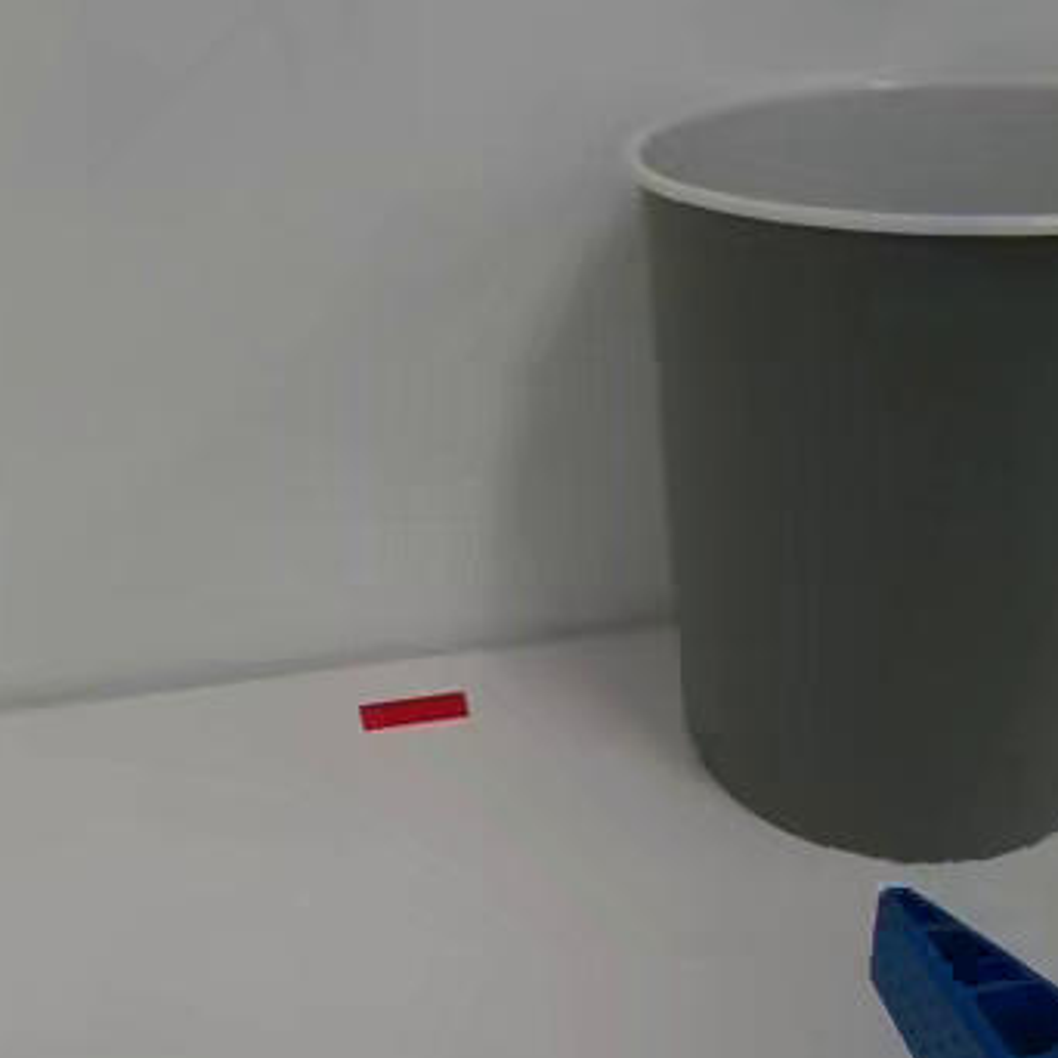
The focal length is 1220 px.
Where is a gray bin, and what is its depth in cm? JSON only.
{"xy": [914, 474], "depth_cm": 34.1}
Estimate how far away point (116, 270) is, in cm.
45.8
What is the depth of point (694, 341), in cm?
37.4
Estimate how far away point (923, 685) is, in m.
0.382
